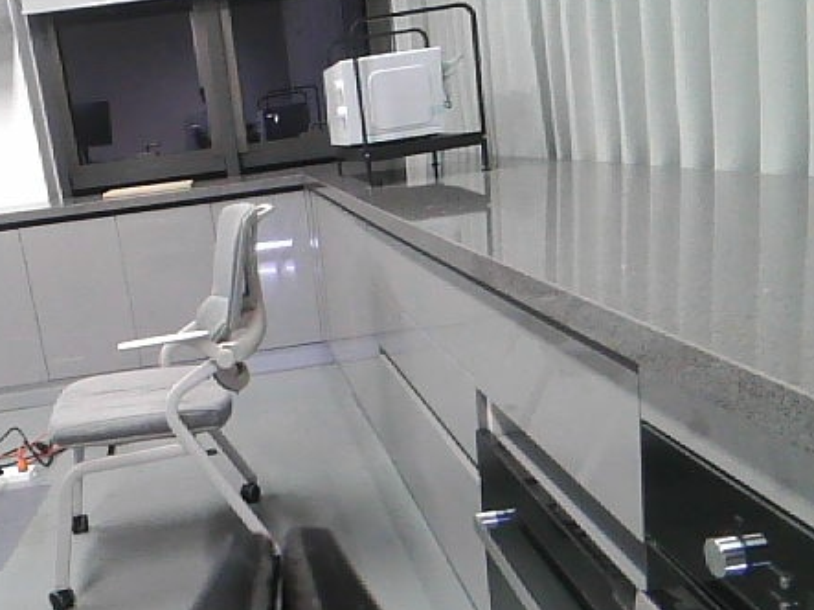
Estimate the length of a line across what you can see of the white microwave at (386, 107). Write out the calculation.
Real size ~ 25.3 cm
Edge pixels: (379, 54), (391, 141)
Size in the image = sqrt((391 - 379)**2 + (141 - 54)**2) = 88 px
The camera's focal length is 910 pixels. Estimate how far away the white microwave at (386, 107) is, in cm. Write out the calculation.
Distance from the camera = focal length * real size / size in the image = 910 * 25.3 / 88 = 261.6 cm
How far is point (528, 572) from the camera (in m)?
1.134
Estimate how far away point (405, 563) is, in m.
1.970
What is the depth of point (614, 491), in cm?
89.7
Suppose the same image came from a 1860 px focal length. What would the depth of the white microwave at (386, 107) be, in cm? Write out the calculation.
Distance from the camera = focal length * real size / size in the image = 1860 * 25.3 / 88 = 534.8 cm
